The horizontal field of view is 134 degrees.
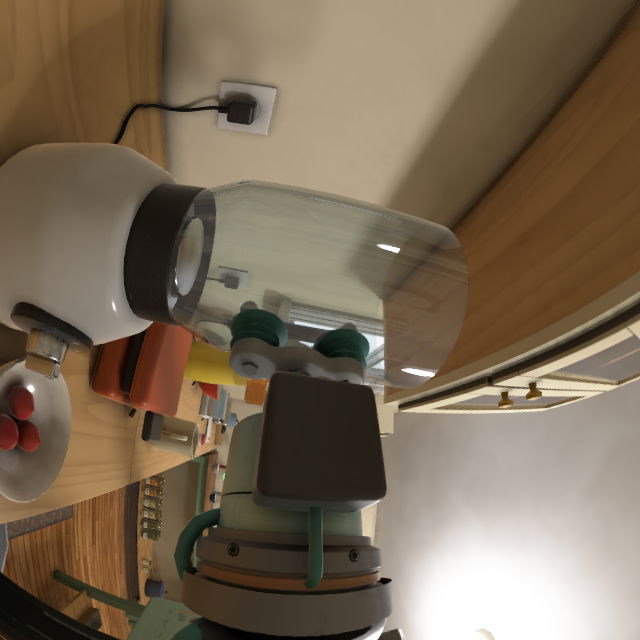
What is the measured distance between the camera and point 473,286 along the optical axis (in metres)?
0.42

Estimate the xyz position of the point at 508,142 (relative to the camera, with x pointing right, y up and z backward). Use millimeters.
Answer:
(303, 285, -299)

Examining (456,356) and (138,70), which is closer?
(138,70)

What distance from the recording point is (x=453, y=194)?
0.42 meters

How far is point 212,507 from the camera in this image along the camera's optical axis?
2220mm

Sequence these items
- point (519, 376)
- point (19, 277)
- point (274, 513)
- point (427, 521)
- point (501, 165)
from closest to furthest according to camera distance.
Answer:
1. point (274, 513)
2. point (19, 277)
3. point (519, 376)
4. point (501, 165)
5. point (427, 521)

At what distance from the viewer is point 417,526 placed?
6.493 ft

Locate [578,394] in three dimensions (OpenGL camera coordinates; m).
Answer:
(0.730, -0.210, -0.505)

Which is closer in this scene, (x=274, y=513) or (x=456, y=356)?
(x=274, y=513)

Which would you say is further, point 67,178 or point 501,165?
point 501,165

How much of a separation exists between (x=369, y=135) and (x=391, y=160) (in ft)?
0.19

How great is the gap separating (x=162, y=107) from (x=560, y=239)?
595mm

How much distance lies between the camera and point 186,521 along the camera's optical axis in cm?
214.7

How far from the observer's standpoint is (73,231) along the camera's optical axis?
0.10 meters

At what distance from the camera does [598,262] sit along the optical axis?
190 mm

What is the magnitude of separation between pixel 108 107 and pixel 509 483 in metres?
2.29

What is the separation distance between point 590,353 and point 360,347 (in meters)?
0.34

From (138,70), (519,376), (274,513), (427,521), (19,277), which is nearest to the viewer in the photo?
(274,513)

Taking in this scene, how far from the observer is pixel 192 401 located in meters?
1.06

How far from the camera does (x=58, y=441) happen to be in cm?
17.6

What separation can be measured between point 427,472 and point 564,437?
1.41m

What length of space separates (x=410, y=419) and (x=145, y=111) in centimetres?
301.4

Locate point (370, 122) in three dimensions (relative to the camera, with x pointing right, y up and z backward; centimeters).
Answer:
(7.4, 29.1, -32.5)
